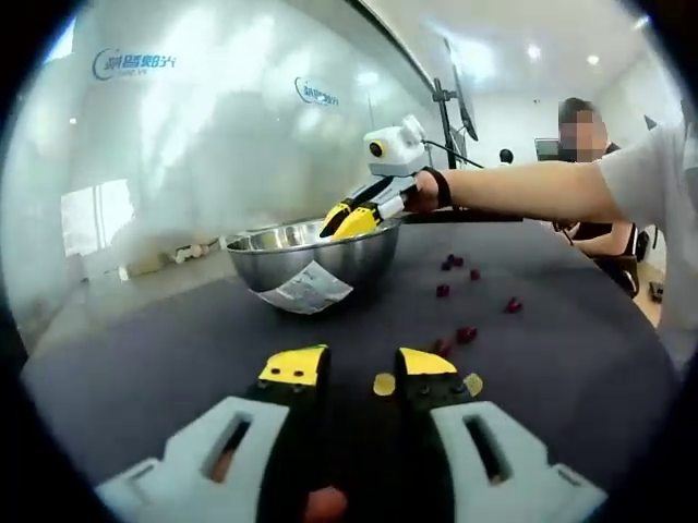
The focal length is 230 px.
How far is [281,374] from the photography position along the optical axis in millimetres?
78

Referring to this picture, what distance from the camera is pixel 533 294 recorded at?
0.21 m

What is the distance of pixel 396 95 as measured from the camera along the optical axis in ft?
4.55

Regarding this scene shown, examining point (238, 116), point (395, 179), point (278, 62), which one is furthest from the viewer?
point (278, 62)

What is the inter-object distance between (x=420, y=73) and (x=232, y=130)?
103.99 inches

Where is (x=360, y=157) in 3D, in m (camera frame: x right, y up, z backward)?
(0.021, 0.430, -0.996)

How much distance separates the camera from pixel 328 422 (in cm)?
10.7

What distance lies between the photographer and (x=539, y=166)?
0.23m

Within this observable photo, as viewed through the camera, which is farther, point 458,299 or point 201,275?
point 201,275

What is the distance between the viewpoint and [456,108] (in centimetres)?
275.1

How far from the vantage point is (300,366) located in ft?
0.28

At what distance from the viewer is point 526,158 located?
2752mm

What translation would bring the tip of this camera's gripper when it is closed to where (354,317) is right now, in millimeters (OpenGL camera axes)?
(2, -19, -111)

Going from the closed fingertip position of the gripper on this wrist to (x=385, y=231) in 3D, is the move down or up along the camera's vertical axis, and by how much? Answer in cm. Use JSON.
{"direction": "up", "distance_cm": 6.8}

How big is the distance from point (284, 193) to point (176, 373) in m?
0.58

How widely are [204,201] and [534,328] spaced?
2.001 feet

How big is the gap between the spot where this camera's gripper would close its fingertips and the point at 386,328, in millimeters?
91

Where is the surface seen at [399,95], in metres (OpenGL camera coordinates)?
(0.334, 1.187, -1.442)

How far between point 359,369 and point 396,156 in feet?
0.83

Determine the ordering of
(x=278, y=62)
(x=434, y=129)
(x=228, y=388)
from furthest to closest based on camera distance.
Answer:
(x=434, y=129) → (x=278, y=62) → (x=228, y=388)

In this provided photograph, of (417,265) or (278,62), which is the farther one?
(278,62)

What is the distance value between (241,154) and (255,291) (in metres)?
0.46

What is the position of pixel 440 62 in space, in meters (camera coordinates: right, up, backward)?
(0.983, 2.201, -1.877)

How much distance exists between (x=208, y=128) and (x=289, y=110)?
0.974 feet

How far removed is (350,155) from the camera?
926 mm

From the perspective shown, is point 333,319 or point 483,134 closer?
point 333,319

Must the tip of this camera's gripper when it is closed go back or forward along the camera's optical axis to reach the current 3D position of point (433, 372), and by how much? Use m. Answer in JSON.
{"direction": "back", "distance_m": 0.041}
